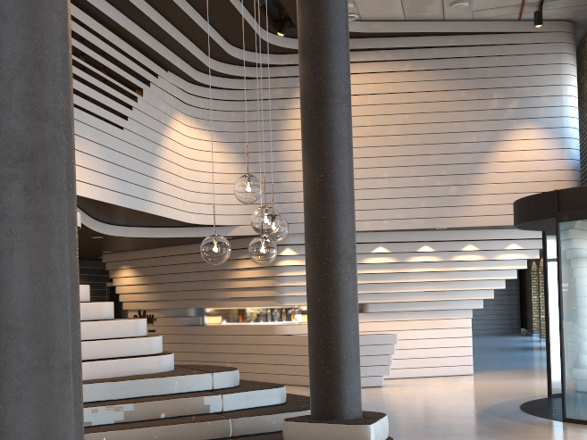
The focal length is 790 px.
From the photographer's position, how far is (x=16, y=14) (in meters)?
1.45

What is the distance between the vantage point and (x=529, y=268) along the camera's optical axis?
28106mm

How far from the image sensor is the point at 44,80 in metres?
1.48

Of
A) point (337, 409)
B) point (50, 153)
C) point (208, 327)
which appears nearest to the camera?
point (50, 153)

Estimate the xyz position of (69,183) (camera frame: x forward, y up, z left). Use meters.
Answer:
(1.54, 0.07, 0.44)

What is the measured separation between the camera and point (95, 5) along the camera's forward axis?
971 centimetres

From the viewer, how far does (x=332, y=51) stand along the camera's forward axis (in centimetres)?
582

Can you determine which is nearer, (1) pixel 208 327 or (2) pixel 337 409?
(2) pixel 337 409

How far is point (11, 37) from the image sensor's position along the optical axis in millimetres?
1438

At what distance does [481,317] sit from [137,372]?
24.3 m

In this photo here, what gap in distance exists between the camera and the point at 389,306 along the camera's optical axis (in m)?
14.9

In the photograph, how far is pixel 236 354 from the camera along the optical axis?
15.0 m

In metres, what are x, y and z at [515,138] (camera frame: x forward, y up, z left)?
(13.91, 1.35, -3.74)

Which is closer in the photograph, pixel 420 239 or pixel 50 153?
pixel 50 153

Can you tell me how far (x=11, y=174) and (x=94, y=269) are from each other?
1675 cm

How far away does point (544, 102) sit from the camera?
45.9ft

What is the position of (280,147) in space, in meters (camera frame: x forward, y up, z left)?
(13.83, 1.24, 0.24)

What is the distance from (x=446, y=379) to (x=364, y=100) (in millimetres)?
5237

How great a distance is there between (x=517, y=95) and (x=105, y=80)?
285 inches

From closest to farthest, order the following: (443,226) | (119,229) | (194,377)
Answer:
(194,377)
(119,229)
(443,226)

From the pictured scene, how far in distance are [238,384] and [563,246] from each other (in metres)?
4.45

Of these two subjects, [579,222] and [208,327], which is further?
[208,327]

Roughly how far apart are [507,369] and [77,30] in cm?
1083
